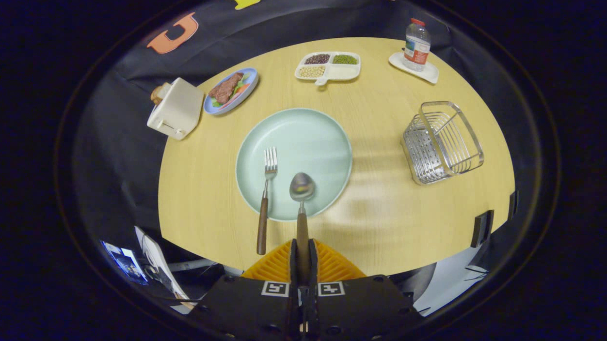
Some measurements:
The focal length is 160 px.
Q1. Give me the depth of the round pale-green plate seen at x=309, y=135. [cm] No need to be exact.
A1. About 26 cm.

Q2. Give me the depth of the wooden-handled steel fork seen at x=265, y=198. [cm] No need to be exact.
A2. About 22 cm.

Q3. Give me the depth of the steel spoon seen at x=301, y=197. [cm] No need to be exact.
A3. About 22 cm.

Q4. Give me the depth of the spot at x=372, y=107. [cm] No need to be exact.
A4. About 25 cm.

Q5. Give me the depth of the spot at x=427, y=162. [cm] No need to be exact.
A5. About 16 cm.

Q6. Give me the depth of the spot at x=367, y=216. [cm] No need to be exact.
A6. About 21 cm.

